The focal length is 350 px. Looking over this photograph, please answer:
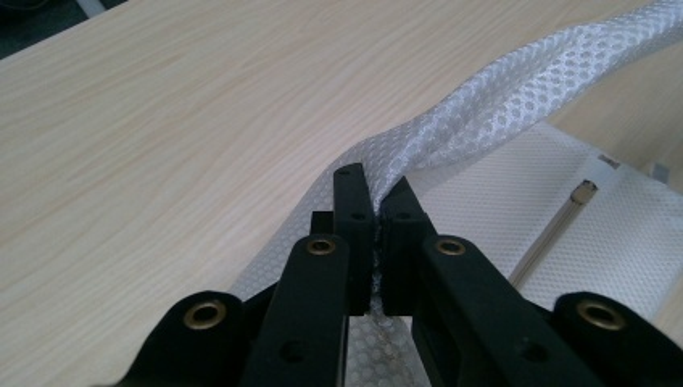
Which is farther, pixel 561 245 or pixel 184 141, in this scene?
pixel 184 141

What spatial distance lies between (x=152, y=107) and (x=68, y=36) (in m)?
0.144

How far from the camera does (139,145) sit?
0.298 meters

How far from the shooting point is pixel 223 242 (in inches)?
10.23

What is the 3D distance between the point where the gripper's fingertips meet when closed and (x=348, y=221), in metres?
0.029

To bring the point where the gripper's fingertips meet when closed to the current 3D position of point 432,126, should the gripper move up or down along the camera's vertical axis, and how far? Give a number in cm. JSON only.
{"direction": "up", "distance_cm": 2.4}

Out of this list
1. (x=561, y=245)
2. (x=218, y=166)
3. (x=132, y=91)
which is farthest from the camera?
(x=132, y=91)

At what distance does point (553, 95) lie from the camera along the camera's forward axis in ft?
0.418

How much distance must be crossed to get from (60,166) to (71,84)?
0.304ft

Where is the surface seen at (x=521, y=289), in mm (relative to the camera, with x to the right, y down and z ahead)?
(125, 66, 242)

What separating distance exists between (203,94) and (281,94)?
0.072 meters

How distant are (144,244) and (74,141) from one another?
0.411 feet

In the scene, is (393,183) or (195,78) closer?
(393,183)

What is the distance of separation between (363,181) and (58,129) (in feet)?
1.073

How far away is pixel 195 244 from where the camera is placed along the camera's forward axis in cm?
25.9

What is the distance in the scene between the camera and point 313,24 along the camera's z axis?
36.4 centimetres

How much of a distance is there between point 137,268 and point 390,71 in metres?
0.271

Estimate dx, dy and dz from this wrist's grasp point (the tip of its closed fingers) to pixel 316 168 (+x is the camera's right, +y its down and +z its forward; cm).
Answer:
(-3.1, -2.3, 17.6)

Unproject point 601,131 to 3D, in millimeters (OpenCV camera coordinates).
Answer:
(227, -54, 302)

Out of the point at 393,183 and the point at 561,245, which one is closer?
the point at 393,183

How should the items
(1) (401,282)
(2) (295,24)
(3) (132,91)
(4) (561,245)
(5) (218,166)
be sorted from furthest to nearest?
(2) (295,24)
(3) (132,91)
(5) (218,166)
(4) (561,245)
(1) (401,282)

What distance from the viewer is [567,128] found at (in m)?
0.304

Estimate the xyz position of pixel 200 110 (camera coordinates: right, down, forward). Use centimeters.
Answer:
(-12.8, -7.5, 31.5)

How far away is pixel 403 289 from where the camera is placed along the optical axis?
86 mm

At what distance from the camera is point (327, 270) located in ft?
0.227

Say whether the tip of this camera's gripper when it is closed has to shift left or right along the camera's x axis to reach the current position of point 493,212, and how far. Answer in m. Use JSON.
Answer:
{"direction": "right", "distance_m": 0.107}

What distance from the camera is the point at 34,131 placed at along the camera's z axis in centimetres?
30.5
